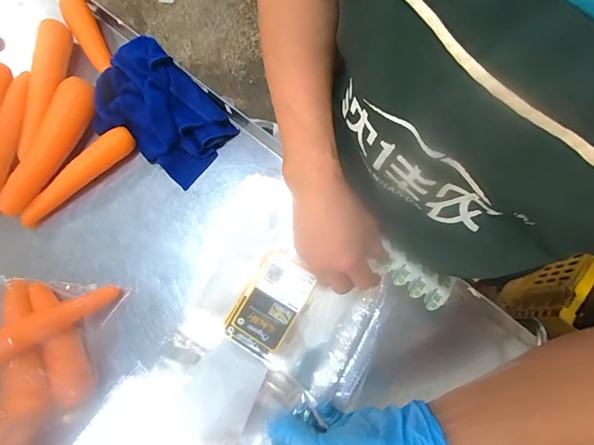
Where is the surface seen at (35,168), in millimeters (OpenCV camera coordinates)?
(-335, -69, 486)

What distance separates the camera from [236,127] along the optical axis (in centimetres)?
51.2

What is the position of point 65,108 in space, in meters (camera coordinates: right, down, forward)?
(-0.297, -0.146, 0.487)

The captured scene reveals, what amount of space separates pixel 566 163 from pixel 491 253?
13.6 centimetres

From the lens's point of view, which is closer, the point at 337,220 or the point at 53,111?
the point at 337,220

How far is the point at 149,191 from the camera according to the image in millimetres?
509

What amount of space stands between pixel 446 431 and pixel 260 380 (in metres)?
0.181

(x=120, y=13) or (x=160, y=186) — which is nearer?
(x=160, y=186)

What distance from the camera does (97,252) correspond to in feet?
1.626

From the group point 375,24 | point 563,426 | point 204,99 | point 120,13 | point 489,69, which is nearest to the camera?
point 489,69

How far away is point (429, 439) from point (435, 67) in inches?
10.40

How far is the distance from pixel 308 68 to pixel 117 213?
0.329m

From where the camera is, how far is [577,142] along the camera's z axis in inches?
7.65

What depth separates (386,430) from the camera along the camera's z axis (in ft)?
1.007

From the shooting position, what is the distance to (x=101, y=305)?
0.451 metres

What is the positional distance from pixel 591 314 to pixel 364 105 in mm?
430

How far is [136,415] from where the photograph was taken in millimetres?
396

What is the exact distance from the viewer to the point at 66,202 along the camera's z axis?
49.8 centimetres

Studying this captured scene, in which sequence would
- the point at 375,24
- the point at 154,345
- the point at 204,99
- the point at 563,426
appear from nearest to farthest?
the point at 375,24 < the point at 563,426 < the point at 154,345 < the point at 204,99

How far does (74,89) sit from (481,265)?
0.520 metres

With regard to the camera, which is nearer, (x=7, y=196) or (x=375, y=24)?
(x=375, y=24)

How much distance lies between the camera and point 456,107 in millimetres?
223

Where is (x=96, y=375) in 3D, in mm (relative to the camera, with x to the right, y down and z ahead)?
(-230, 176, 436)
